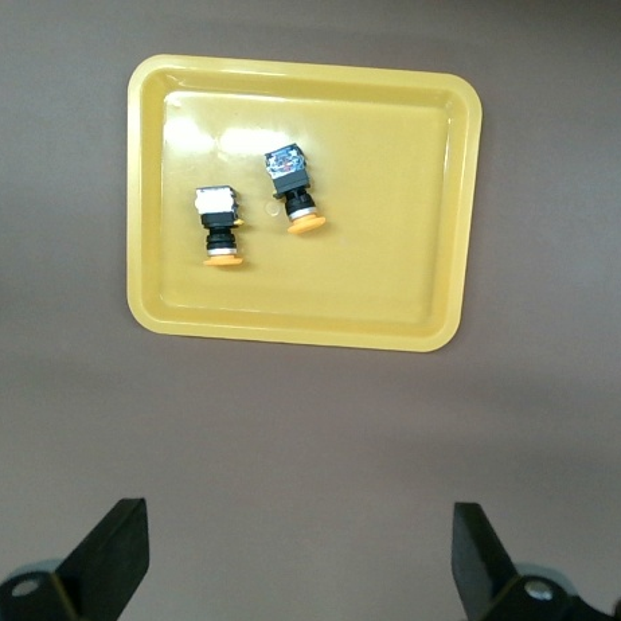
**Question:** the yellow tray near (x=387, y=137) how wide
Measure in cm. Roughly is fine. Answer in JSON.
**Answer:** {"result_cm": 34}

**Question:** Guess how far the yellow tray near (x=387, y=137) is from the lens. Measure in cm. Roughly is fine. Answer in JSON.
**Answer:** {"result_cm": 52}

